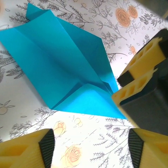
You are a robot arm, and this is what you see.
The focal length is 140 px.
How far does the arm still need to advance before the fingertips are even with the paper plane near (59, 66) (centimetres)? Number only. 9.5
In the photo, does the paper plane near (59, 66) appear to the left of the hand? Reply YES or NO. YES
